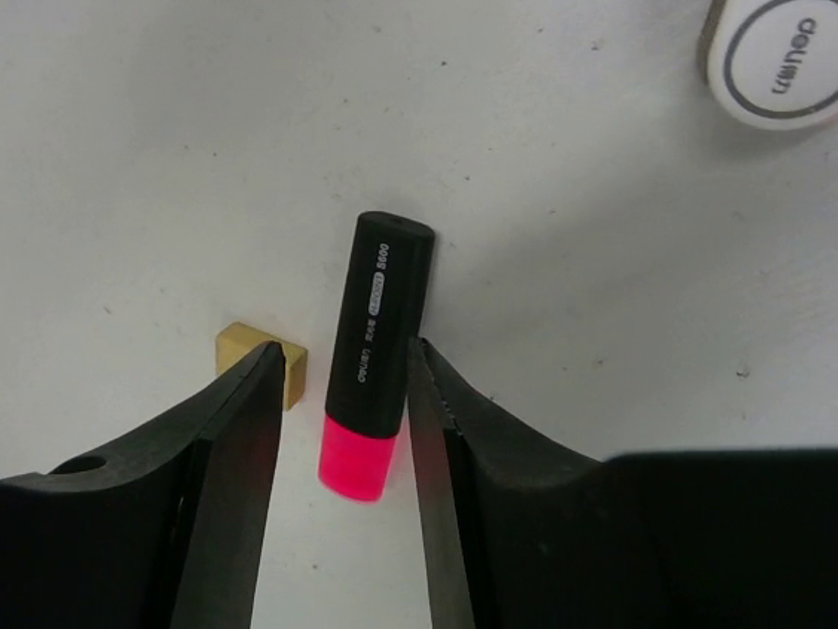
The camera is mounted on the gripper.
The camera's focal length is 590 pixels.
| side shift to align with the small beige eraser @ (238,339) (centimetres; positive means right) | -4 |
